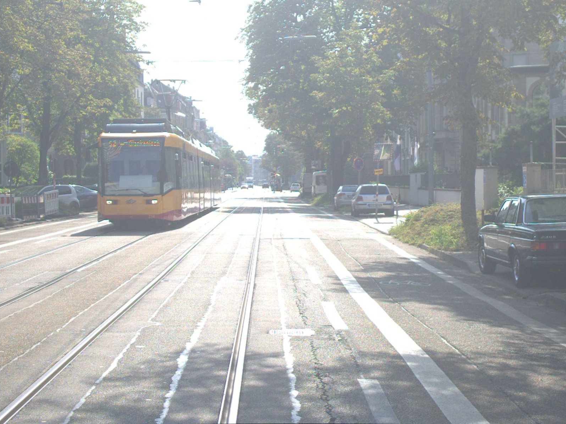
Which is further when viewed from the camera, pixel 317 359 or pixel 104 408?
pixel 317 359

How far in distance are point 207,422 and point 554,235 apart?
36.1 feet

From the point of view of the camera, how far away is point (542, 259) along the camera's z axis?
1768cm

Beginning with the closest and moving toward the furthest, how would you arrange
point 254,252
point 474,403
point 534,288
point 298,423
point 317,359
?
point 298,423
point 474,403
point 317,359
point 534,288
point 254,252

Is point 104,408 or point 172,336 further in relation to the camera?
point 172,336

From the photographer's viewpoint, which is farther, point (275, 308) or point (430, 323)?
point (275, 308)

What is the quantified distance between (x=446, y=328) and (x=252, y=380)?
407cm

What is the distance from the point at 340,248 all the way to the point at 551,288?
884cm

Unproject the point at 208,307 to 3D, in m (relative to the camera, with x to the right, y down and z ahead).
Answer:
(-0.85, 1.10, 13.97)

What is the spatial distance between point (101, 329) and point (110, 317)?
1.06 meters

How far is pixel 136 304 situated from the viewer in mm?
14573

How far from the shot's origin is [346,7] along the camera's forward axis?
256ft

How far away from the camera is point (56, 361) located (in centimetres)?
997

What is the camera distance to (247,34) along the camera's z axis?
75.3m

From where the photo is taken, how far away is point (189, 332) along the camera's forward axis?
11.8 meters

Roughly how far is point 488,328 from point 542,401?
14.1ft

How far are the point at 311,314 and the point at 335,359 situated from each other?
134 inches

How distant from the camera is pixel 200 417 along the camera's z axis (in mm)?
7726

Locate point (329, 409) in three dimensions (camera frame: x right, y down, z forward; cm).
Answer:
(31, 130, 802)

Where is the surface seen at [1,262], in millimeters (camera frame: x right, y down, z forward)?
(-5082, 903, 21946)

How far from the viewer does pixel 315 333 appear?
1168 cm

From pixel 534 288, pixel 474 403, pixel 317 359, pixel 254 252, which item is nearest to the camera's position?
pixel 474 403

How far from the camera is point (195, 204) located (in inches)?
1577
